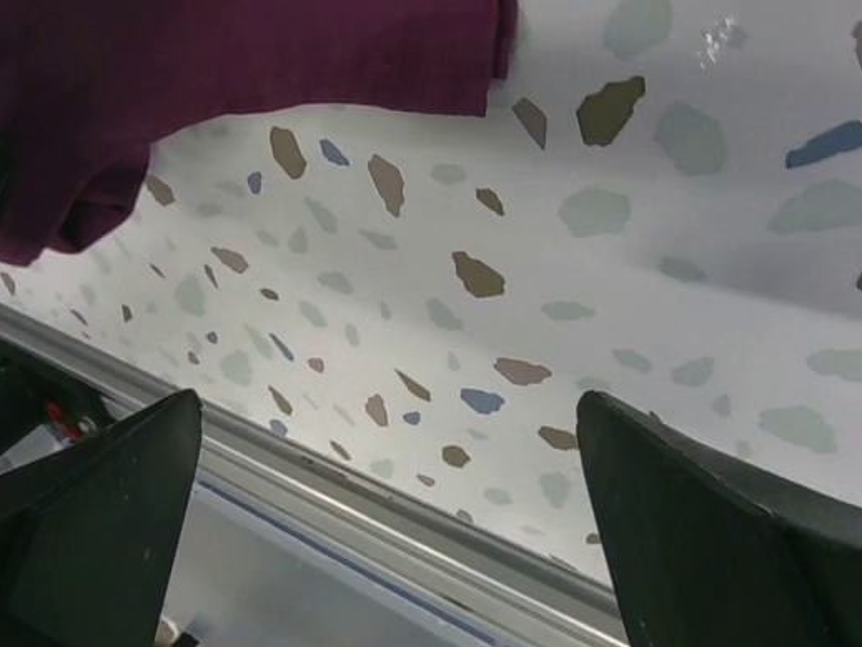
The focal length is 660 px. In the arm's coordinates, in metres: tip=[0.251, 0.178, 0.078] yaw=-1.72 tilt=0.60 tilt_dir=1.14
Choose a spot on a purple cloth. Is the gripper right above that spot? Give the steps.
Purple cloth: at (87, 39)
Spot straight below the gripper: (524, 255)
Offset right in the picture ≈ -0.115 m
Offset up in the picture ≈ 0.054 m
Picture right, in the arm's axes = (cos(yaw), sin(yaw)) = (cos(-1.72), sin(-1.72)) = (-0.149, -0.989)
Picture up, in the arm's axes = (-sin(yaw), cos(yaw)) = (0.989, -0.149)
Move = offset right * picture right + offset up * picture up = -0.115 * (-0.149, -0.989) + 0.054 * (0.989, -0.149) = (0.071, 0.106) m
New position = tip + move = (0.251, 0.178) + (0.071, 0.106) = (0.322, 0.284) m
Distance to move = sqrt(0.071^2 + 0.106^2) = 0.128 m
Lined up (within 0.02 m)? 0.128 >= 0.02, so no
